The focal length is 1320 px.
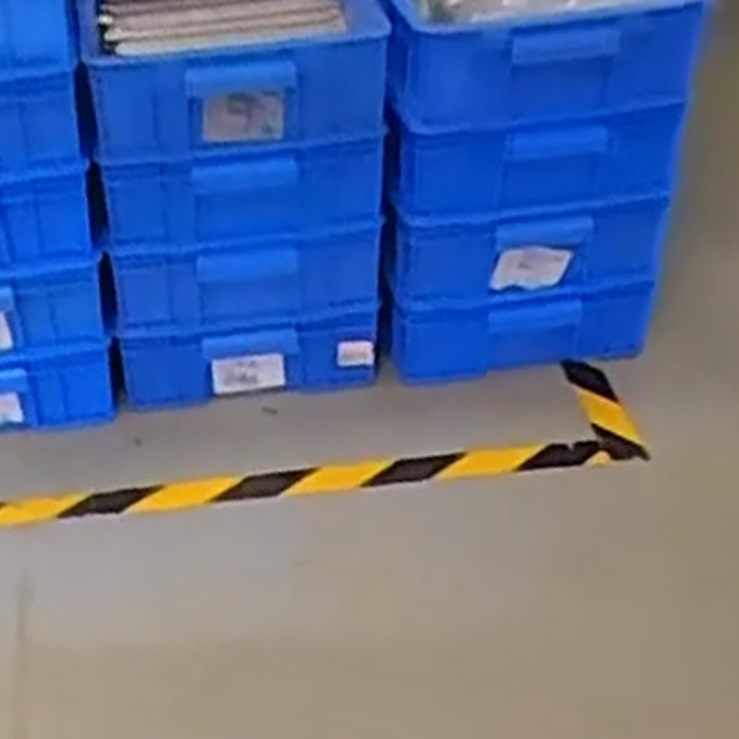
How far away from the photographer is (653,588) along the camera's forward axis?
1341 millimetres

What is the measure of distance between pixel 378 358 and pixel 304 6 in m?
0.38

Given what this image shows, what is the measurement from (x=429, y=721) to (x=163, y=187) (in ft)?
1.94

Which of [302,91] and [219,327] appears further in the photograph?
[219,327]

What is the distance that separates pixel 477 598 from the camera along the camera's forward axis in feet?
4.39

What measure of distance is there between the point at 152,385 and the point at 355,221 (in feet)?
0.93

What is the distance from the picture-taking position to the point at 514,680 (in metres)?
1.32

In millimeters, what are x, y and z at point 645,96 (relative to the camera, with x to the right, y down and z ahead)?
(277, -274, 1423)

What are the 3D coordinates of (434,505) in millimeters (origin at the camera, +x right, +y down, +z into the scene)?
(66, 139, 1363)

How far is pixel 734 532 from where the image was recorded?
1358 mm

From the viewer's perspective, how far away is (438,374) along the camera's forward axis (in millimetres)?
1507

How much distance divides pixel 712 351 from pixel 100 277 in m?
0.77

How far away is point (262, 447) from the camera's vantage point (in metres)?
1.41

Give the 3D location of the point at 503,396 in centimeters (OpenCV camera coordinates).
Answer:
(14.4, 3.1, 148.1)

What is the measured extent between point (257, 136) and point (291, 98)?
0.05m

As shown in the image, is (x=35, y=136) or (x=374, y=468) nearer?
(x=35, y=136)

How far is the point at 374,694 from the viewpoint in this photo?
1304 mm

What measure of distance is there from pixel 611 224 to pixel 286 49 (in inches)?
16.77

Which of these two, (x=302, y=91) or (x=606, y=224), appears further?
(x=606, y=224)

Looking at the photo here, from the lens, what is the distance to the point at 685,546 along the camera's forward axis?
1353 millimetres

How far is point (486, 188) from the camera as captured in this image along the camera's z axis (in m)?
1.39
